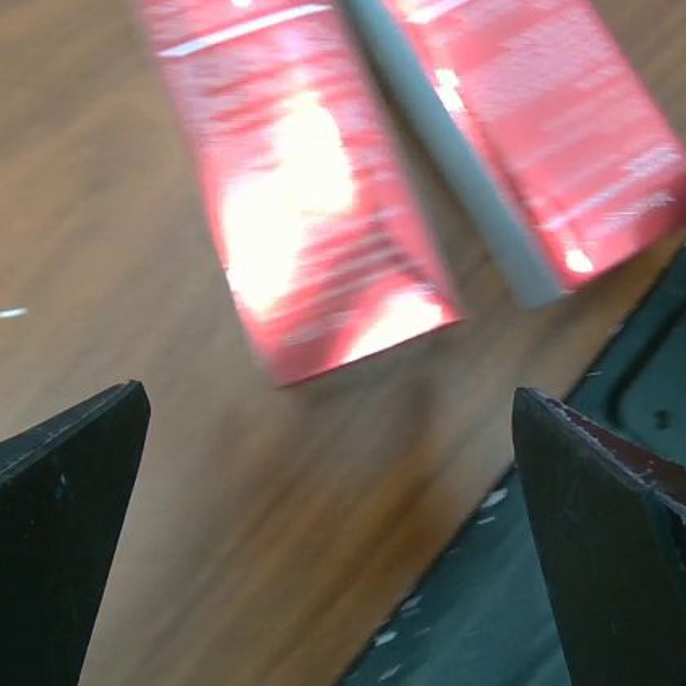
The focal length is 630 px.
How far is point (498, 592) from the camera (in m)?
0.203
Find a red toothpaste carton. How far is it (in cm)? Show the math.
Location: (576, 175)
Edge pixels: (408, 117), (591, 5)
Apparent size = √((591 − 408)² + (117 − 5)²) = 215 px
True size ≈ 6.5 cm
Distance = focal length × true size ÷ apparent size = 630 × 6.5 ÷ 215 = 19.0 cm
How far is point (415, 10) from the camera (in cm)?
18.8
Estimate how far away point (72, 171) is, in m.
0.218
